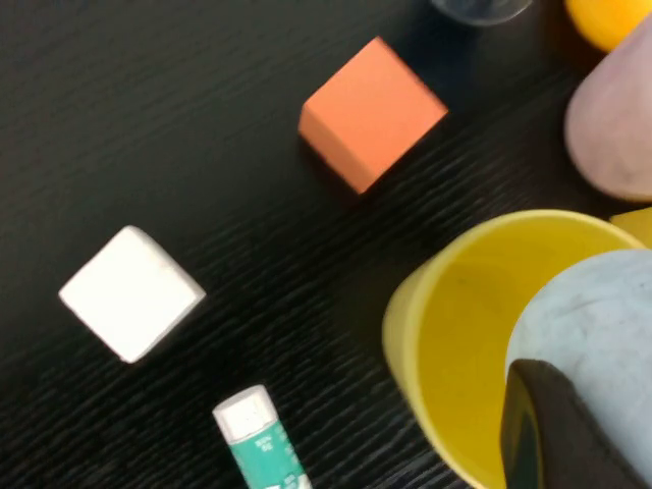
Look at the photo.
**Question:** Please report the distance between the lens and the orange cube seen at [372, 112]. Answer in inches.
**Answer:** 9.7 in or so.

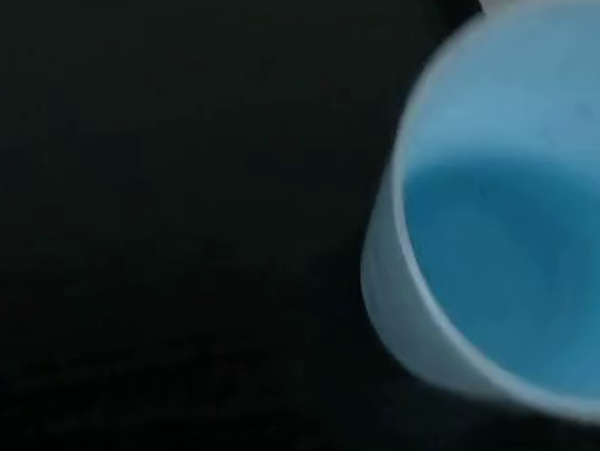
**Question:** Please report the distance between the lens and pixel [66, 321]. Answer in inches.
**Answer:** 11.8 in or so.

